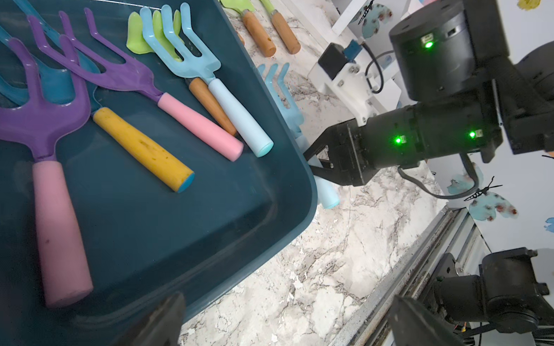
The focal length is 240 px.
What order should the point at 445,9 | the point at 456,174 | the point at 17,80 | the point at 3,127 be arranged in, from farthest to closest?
the point at 456,174 > the point at 17,80 > the point at 3,127 > the point at 445,9

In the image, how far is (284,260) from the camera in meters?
0.290

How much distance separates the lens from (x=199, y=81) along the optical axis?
29.6 cm

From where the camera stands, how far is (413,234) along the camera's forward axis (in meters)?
0.444

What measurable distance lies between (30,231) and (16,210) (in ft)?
0.058

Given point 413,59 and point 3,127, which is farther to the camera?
point 3,127

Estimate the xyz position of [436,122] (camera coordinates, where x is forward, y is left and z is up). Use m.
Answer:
(0.190, -0.131, 0.039)

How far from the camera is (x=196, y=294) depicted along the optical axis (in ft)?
0.577

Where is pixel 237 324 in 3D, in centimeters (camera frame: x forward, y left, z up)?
(23.7, 3.8, -13.9)

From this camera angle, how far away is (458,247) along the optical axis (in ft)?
1.661

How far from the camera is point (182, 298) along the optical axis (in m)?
0.100

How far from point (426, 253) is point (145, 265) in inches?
18.41

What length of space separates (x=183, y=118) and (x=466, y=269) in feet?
1.970

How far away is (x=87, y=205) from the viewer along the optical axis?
211 mm

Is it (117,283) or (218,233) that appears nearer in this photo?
(117,283)

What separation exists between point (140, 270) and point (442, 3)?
30.2cm

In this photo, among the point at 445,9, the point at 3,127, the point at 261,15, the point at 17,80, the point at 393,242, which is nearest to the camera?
the point at 445,9

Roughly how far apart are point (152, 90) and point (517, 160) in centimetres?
72.7

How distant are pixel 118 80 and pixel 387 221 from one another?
435mm

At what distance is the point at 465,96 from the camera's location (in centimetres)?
17.6

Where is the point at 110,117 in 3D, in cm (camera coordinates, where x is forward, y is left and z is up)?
(23.2, 15.7, 4.9)

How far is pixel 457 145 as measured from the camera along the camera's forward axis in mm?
188

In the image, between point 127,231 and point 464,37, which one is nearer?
point 464,37
